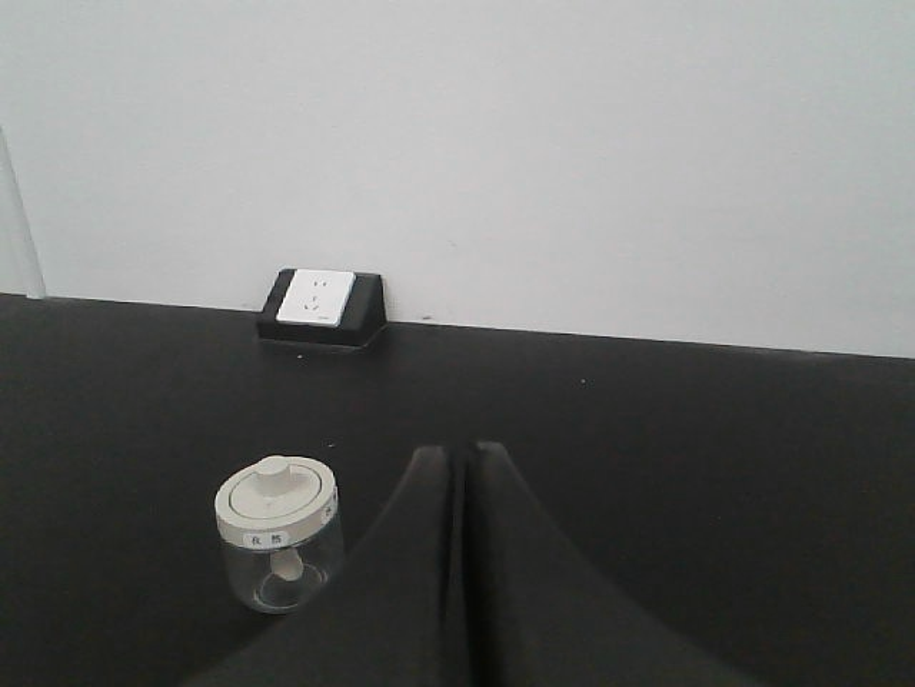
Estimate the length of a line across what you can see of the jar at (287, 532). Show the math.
Real span ≈ 7.4 cm
Opposite edges: (222, 542), (338, 525)
Span in the image = √((338 - 222)² + (542 - 525)²) = 117 px
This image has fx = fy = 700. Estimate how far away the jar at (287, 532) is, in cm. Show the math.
Distance = focal length · real span / span in the image = 700 · 7.4 / 117 = 44.3 cm
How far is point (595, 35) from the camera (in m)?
0.750
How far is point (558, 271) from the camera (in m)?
0.868
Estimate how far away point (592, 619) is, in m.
0.072
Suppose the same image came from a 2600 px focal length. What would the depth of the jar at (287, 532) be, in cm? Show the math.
Distance = focal length · real span / span in the image = 2600 · 7.4 / 117 = 164.4 cm
